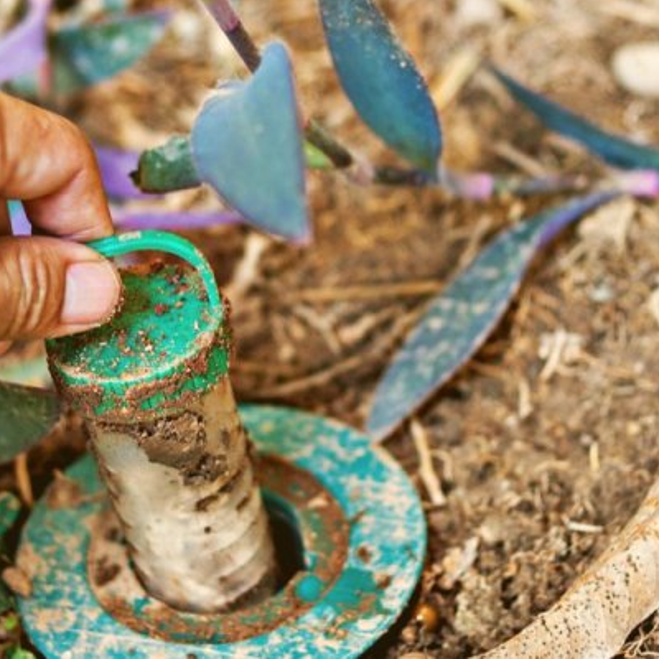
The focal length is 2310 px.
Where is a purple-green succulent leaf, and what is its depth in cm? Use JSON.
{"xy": [465, 313], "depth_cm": 67.3}
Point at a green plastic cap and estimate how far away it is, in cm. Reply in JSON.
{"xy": [149, 335], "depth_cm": 54.6}
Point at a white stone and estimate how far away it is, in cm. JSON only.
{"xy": [653, 70], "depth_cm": 76.8}
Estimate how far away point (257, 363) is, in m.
0.691
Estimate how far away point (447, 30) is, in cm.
82.6
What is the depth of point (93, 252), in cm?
54.3
